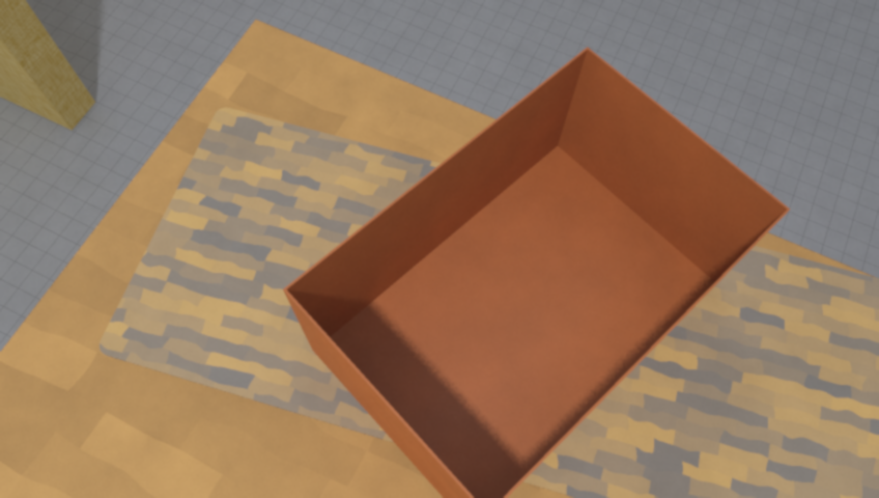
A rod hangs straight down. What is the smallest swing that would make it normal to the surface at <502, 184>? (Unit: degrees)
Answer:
90
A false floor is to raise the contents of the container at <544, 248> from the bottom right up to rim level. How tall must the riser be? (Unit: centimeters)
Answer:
13
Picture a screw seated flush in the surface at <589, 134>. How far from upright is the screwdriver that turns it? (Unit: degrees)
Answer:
90
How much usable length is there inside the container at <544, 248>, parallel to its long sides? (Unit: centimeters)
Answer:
28
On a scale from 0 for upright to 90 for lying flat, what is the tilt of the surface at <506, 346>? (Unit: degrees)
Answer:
90
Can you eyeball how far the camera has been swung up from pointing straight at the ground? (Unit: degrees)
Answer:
24
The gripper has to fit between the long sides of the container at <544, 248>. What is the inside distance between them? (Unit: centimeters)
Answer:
18
